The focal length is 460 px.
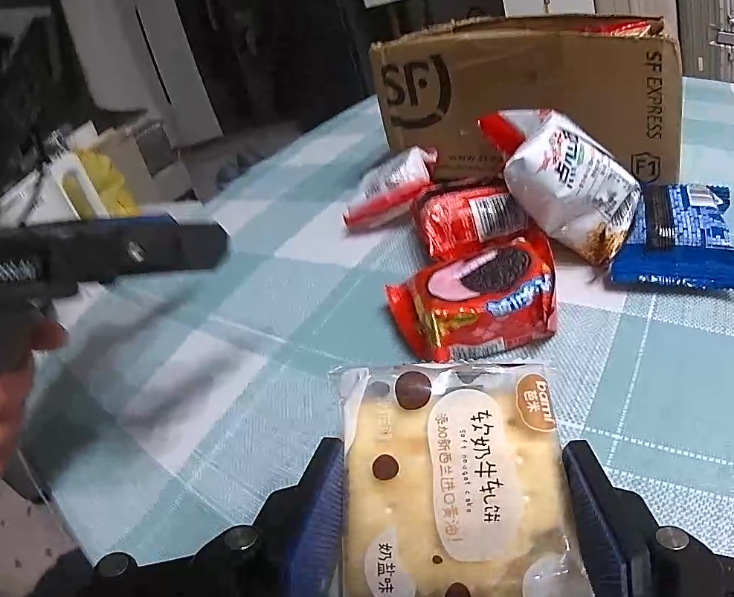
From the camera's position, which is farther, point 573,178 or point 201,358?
point 201,358

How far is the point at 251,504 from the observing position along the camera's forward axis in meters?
0.181

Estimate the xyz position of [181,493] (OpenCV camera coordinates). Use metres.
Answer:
(-0.095, 0.091, 0.196)

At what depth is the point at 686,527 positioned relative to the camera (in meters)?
0.112

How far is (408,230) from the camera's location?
0.314 m

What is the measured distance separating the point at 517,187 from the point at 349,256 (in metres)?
0.137

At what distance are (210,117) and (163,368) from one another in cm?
346.5

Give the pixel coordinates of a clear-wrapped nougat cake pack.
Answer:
(451,492)

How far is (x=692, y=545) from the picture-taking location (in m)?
0.055

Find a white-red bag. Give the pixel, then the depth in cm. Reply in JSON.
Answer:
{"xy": [570, 181], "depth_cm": 20.1}

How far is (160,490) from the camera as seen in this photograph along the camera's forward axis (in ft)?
0.662

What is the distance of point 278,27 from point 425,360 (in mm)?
2746

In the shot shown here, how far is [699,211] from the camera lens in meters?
0.194

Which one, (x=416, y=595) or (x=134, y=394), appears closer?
(x=416, y=595)

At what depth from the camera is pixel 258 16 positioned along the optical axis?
7.782 ft

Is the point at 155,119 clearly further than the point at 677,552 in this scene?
Yes

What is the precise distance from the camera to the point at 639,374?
16.8 centimetres

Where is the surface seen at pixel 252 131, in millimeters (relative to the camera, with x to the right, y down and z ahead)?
(-866, -1207, 3104)

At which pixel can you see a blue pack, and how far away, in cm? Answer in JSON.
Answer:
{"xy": [683, 248], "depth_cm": 18.8}

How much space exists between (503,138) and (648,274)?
0.113 meters

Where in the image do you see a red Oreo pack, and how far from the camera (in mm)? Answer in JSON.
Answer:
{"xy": [477, 292], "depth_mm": 193}

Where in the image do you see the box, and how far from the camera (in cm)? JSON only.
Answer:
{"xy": [530, 83], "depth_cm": 25.9}
